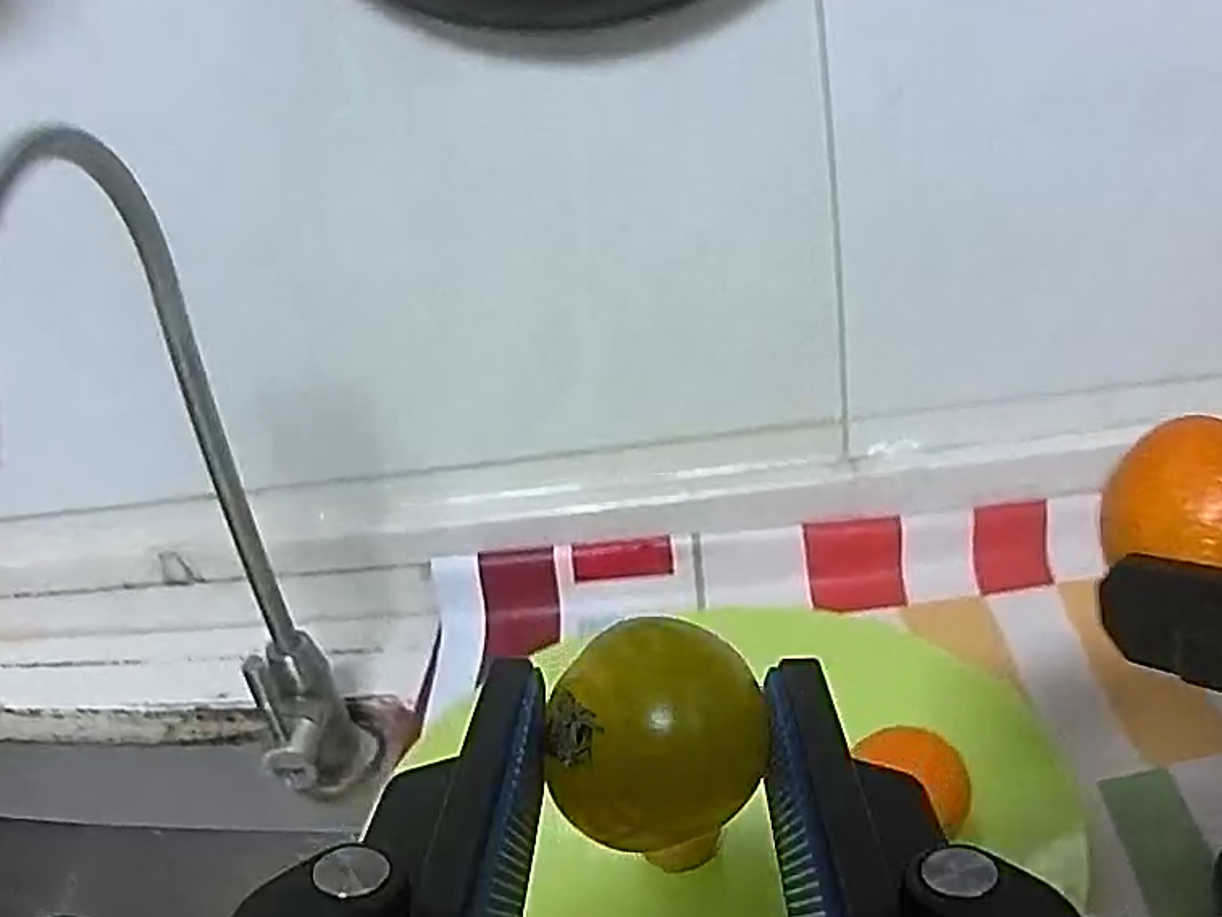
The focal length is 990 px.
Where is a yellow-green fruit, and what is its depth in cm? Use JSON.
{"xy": [659, 725], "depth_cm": 10.7}
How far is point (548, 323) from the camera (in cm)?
38.5
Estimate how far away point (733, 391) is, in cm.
40.0
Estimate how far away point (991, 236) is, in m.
0.371
